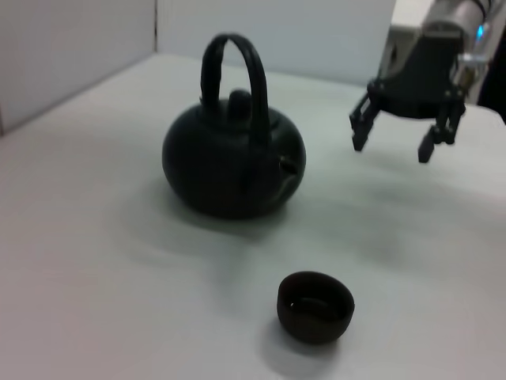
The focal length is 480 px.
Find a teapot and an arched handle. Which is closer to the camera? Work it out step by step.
Teapot: at (234, 152), depth ≈ 38.3 cm
Arched handle: at (213, 55), depth ≈ 42.4 cm
Depths: 38.3 < 42.4
Closer to the camera: teapot
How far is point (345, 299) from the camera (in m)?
0.326
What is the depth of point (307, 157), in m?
0.567
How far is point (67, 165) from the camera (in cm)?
49.8
